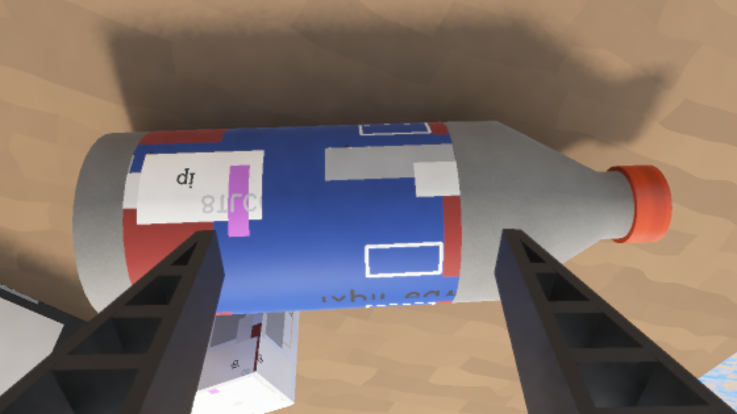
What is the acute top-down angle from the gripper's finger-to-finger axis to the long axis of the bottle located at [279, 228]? Roughly 1°.
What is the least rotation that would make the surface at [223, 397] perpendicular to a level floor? Roughly 90°.
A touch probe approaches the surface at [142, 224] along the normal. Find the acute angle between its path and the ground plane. Roughly 47°.
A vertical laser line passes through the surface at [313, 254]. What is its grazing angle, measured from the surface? Roughly 67°.
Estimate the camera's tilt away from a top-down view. Roughly 43°.
